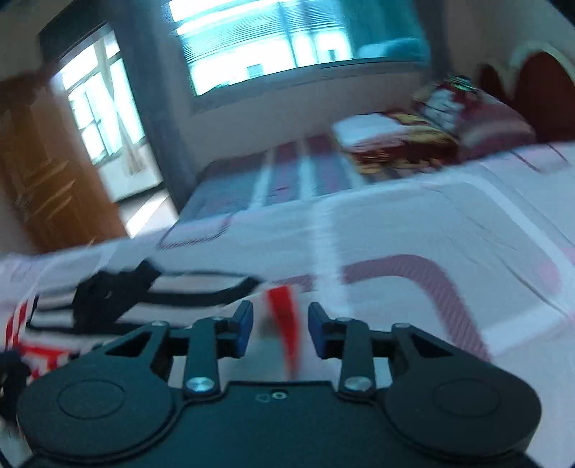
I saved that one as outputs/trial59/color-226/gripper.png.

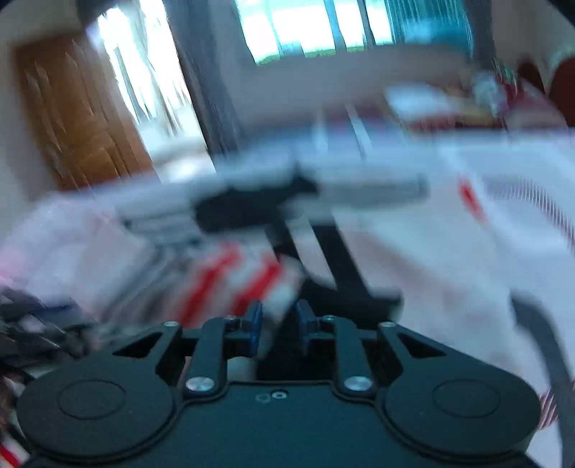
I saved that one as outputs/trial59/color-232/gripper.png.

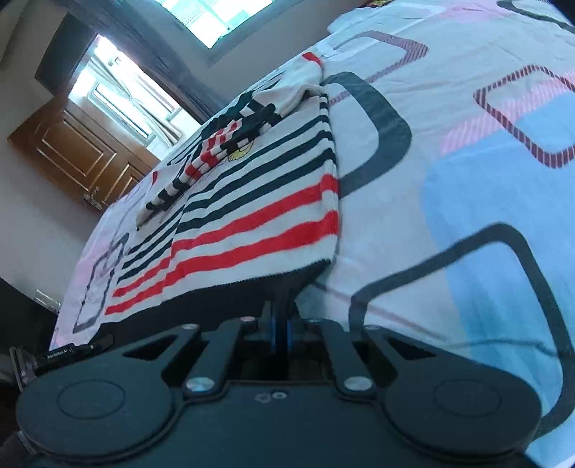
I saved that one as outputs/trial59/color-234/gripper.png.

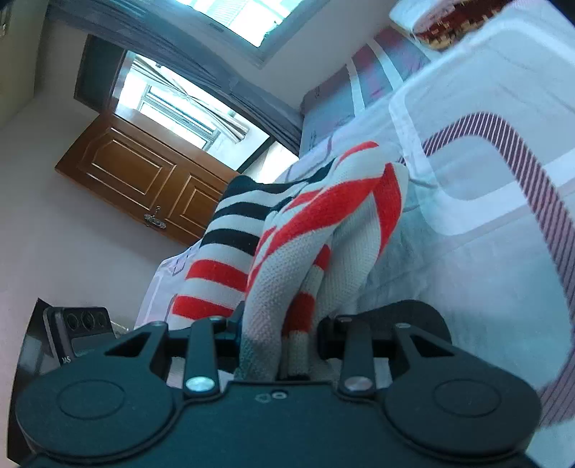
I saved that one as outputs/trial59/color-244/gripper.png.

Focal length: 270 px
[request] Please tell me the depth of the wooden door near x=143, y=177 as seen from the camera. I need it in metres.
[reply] 1.921 metres
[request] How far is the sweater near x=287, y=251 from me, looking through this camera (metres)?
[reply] 0.097 metres
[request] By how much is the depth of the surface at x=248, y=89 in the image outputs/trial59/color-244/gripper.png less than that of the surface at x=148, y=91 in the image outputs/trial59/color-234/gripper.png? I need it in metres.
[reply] 1.265 metres
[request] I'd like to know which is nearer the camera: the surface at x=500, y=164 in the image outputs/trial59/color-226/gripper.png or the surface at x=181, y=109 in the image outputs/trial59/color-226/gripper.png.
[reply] The surface at x=500, y=164 in the image outputs/trial59/color-226/gripper.png
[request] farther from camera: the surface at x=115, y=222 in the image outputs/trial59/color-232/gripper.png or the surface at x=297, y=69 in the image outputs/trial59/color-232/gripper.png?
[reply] The surface at x=297, y=69 in the image outputs/trial59/color-232/gripper.png
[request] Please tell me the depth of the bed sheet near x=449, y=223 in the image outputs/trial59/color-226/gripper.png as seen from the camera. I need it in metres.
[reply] 0.246 metres
